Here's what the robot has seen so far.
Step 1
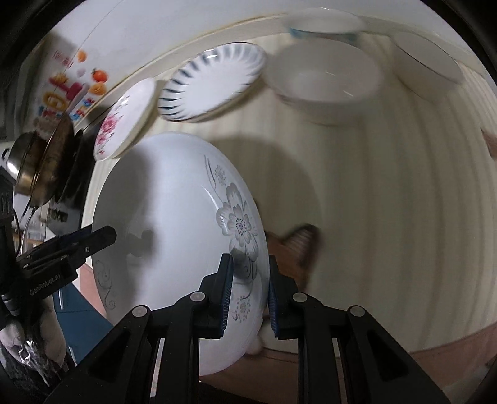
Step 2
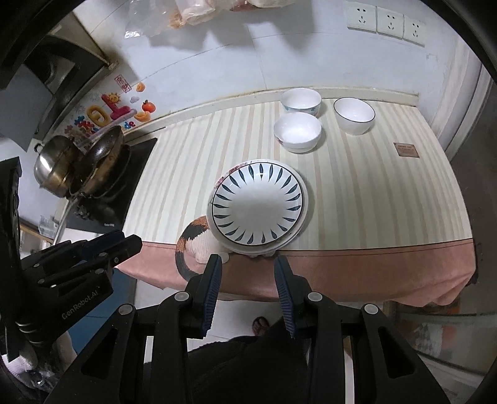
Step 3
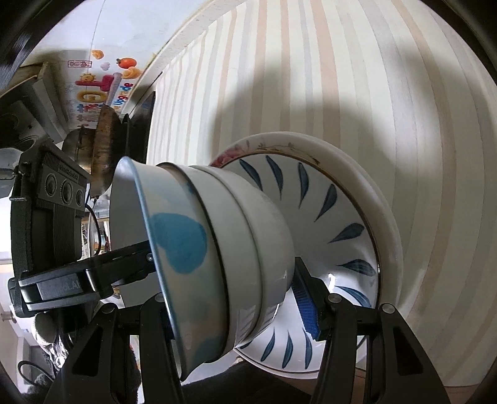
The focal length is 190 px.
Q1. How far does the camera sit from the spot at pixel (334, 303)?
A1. 7.1 cm, roughly.

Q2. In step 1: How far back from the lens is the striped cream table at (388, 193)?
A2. It's 14.4 cm away.

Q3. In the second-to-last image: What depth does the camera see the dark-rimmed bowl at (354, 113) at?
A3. About 43.6 cm.

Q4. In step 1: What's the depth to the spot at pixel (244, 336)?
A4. The spot at pixel (244, 336) sits about 9.5 cm away.

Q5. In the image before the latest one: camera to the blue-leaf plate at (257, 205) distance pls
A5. It's 39.9 cm away.

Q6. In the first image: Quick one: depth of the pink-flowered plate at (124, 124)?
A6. That's 34.5 cm.

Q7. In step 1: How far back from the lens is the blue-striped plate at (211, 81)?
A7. About 25.8 cm.

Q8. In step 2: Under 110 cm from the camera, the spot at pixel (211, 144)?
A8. Yes.

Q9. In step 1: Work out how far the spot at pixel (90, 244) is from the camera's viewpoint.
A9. I'd estimate 14.6 cm.

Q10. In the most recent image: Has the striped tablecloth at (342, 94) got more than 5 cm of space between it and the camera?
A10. Yes.

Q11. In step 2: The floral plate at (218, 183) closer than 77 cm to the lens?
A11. Yes.

